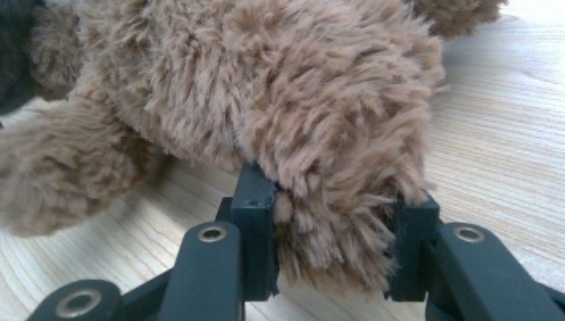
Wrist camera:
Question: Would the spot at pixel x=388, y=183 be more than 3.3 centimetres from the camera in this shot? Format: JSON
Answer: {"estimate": true}

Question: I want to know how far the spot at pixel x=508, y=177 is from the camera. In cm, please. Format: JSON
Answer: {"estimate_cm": 13.0}

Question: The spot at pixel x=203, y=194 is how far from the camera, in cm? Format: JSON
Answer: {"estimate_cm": 18.4}

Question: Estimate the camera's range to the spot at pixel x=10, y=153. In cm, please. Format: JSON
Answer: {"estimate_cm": 12.5}

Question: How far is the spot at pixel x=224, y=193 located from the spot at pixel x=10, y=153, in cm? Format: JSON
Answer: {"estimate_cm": 8.9}

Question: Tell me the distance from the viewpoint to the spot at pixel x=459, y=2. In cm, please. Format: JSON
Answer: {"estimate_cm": 13.0}

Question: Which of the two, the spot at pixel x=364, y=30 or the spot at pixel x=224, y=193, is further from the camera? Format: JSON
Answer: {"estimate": "spot at pixel x=224, y=193"}

